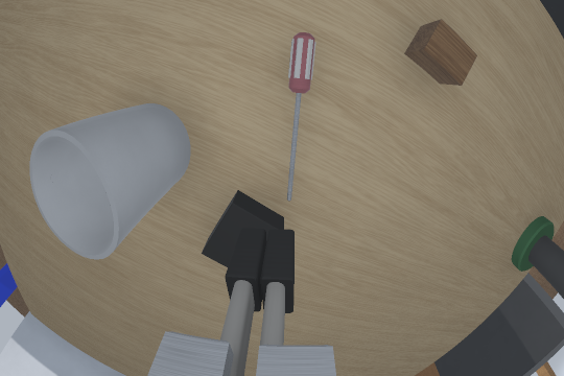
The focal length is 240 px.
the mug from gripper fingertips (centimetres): 7.8
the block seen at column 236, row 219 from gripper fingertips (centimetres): 8.9
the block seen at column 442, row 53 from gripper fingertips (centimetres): 16.1
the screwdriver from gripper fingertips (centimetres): 10.6
